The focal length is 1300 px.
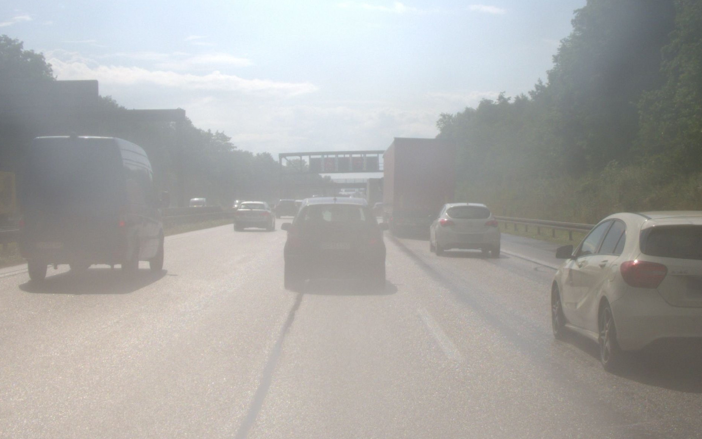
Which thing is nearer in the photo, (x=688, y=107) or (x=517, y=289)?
(x=517, y=289)

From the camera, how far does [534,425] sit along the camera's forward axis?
8.61 metres

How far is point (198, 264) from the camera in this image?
29782 millimetres

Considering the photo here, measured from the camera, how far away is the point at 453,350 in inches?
525

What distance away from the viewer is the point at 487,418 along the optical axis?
30.2ft

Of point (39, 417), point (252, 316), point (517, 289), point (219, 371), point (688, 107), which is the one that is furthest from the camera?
point (688, 107)

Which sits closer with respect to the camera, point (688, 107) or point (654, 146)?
point (688, 107)

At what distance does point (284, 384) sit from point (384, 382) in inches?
33.0

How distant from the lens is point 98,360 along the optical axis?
491 inches

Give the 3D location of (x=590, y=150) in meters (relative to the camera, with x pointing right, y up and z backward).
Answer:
(14.40, 4.09, -77.94)

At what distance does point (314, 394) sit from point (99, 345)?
4074mm

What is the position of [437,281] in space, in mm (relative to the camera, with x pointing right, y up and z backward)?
(1654, -1169, -24754)

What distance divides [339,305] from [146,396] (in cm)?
871

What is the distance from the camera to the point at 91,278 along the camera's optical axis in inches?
880

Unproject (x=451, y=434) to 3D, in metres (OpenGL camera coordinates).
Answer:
(0.67, -1.42, -8.64)

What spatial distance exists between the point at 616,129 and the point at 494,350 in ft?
194

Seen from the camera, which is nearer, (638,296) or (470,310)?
(638,296)

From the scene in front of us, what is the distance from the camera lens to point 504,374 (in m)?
11.4

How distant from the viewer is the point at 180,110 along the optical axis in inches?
2948

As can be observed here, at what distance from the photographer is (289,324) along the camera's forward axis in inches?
634

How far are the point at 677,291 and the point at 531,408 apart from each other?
1707mm

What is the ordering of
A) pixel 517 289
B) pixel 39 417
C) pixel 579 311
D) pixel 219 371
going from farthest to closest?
1. pixel 517 289
2. pixel 579 311
3. pixel 219 371
4. pixel 39 417

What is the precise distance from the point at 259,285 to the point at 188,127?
52965 mm
